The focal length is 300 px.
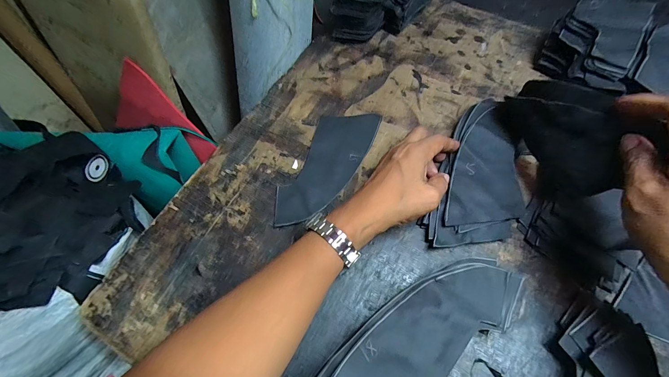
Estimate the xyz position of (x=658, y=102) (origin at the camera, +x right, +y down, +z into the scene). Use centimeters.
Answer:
(22.7, -6.0, 20.7)

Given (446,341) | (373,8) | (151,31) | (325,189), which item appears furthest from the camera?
(373,8)

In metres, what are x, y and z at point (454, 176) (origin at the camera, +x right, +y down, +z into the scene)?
(0.127, -0.013, 0.313)

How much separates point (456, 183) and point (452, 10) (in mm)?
319

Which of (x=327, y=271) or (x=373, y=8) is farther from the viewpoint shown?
(x=373, y=8)

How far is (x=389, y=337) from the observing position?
0.234 meters

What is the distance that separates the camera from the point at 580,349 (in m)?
0.242

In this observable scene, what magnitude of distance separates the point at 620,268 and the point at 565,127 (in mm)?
140

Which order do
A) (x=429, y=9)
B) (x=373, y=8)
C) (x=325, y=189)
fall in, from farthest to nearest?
(x=429, y=9)
(x=373, y=8)
(x=325, y=189)

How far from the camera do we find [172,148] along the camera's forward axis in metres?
0.455

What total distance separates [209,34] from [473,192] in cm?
48.9

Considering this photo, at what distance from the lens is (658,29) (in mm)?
347

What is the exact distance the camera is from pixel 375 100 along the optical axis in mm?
388

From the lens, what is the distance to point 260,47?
0.410m

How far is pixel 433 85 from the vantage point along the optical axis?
0.396 metres

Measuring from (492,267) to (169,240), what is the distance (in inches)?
12.29

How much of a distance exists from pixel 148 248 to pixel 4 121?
1.628 ft

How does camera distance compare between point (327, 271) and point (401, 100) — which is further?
point (401, 100)

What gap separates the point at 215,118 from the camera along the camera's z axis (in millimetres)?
610

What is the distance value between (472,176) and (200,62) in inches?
18.86

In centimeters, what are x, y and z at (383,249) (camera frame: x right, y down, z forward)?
(5.0, 6.2, 30.3)

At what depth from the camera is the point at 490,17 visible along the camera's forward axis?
1.488 ft

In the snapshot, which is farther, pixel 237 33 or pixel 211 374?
pixel 237 33
